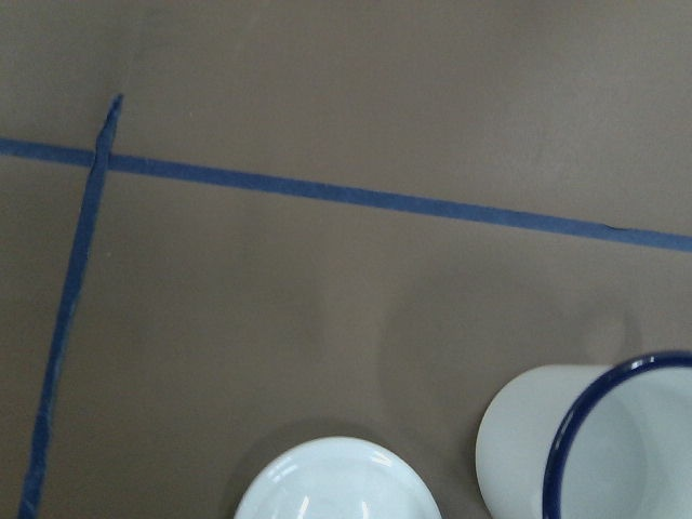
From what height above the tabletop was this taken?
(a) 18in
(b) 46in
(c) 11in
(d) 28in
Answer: (c)
